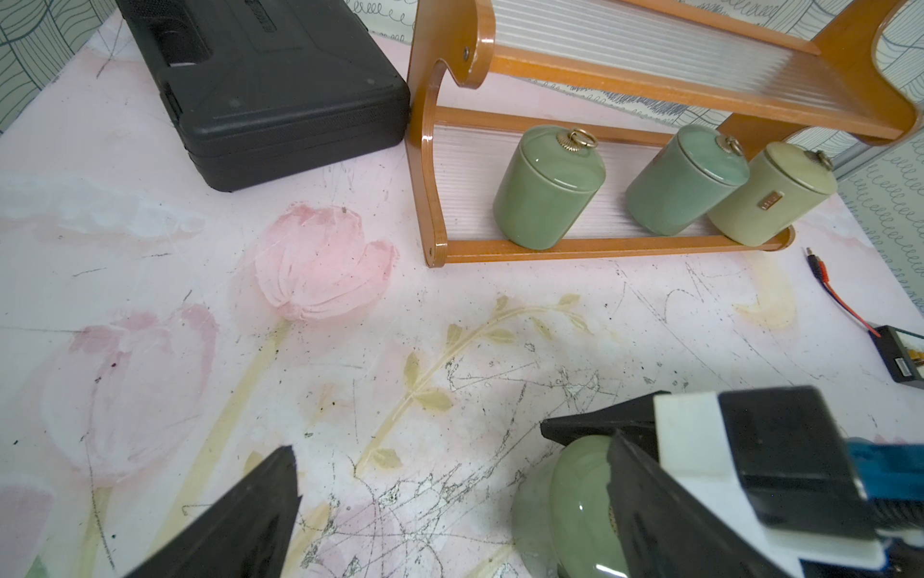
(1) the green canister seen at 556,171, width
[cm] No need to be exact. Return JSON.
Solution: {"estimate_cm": 7}
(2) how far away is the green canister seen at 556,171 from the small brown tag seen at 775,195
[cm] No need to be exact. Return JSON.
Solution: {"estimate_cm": 29}
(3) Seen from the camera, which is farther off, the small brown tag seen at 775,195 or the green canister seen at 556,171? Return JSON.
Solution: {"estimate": "small brown tag"}
